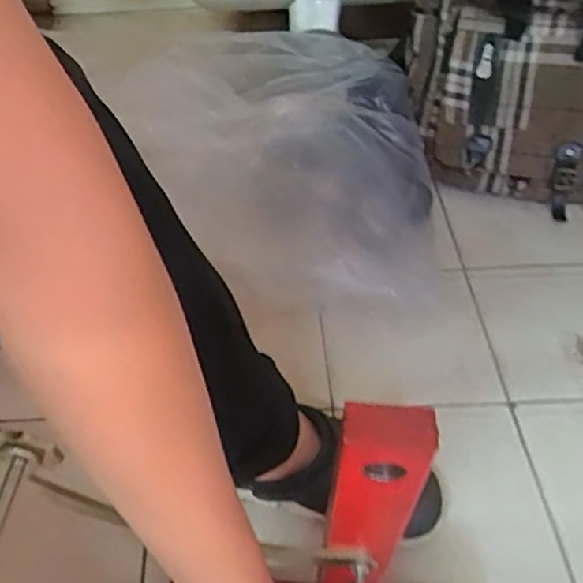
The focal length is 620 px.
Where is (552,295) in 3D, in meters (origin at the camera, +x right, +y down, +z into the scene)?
(0.323, 0.004, 0.796)

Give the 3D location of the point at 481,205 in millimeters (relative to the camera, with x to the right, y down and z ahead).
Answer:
(265, -122, 886)

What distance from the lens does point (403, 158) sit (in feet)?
2.56

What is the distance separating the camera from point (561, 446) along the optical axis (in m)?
0.67

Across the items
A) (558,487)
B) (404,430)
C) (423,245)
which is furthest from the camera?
(423,245)

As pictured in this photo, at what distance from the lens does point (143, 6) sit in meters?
1.25

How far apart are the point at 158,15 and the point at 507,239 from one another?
2.802ft

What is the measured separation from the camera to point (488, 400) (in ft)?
2.30

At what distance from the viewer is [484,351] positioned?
2.403ft

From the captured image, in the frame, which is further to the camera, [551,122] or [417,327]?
[551,122]

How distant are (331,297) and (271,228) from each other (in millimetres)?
109

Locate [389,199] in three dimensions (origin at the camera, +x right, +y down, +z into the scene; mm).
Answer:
(120, -115, 777)

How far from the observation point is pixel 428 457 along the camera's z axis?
0.27 m

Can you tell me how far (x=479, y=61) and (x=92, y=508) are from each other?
736 mm

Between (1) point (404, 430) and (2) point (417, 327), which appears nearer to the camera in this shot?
(1) point (404, 430)

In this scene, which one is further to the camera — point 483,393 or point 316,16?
point 316,16

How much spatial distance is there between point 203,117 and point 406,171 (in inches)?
10.64

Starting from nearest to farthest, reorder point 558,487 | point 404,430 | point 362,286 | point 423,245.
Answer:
point 404,430 → point 558,487 → point 362,286 → point 423,245

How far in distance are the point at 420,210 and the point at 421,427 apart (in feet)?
1.84

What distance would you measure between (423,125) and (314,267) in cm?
30.0

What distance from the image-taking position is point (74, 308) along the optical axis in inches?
8.25

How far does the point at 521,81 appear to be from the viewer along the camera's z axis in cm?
81.9

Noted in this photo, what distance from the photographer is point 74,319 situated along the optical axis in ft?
0.69
